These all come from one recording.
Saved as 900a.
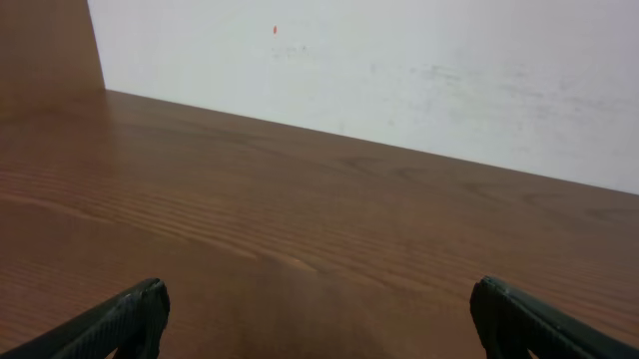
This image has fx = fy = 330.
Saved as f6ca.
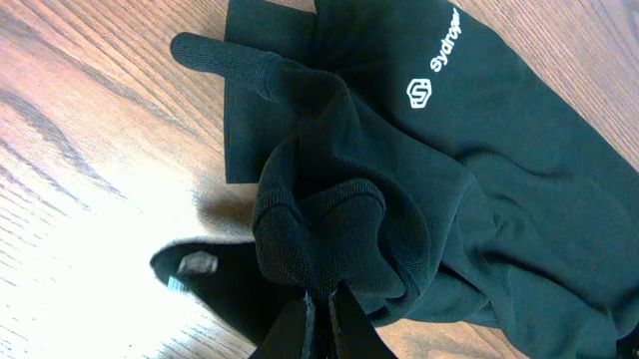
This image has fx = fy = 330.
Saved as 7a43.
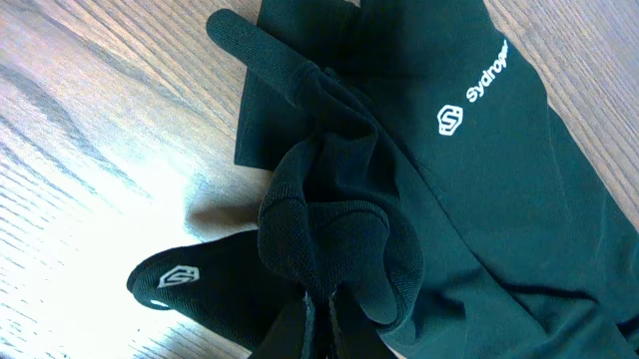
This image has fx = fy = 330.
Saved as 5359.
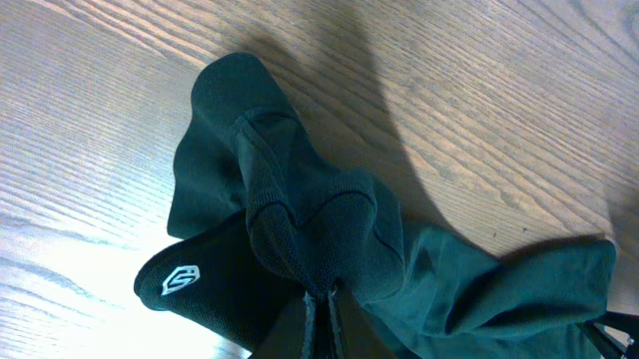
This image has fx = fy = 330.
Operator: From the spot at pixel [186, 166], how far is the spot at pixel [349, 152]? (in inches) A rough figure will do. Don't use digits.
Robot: six inches
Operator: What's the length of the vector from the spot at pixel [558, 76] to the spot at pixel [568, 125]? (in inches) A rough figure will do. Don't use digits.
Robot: two inches
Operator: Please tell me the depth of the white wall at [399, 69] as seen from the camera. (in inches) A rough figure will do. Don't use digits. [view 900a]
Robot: twenty-two inches
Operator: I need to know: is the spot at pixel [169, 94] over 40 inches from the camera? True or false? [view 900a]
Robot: false
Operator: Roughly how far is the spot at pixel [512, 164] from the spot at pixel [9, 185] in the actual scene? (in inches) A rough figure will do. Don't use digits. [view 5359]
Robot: twenty inches
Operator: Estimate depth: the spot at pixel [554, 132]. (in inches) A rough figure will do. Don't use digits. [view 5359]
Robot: fourteen inches
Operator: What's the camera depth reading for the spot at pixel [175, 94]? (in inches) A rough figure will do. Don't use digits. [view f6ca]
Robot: nine inches
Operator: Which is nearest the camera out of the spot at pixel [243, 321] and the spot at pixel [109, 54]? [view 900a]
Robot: the spot at pixel [243, 321]
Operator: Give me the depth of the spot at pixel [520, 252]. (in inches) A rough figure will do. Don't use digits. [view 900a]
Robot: sixteen inches
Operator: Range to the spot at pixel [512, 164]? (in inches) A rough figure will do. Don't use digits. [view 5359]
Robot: fourteen inches
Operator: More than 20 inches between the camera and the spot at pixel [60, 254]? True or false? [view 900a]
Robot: false
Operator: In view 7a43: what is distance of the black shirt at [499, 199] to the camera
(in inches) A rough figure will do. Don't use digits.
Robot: eleven inches
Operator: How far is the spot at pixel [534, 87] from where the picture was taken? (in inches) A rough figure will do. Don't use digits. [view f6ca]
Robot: twelve inches
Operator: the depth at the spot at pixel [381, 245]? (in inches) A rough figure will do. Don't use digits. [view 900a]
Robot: fifteen inches
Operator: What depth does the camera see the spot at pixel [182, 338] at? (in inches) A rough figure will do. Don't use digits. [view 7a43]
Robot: nine inches
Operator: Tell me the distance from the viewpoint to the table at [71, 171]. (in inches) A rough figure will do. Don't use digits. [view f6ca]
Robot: nine inches
